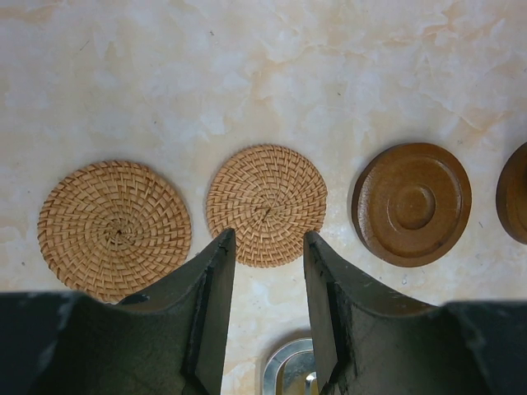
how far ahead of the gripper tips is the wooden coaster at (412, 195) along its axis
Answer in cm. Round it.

10cm

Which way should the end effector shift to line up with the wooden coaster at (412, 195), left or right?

Right

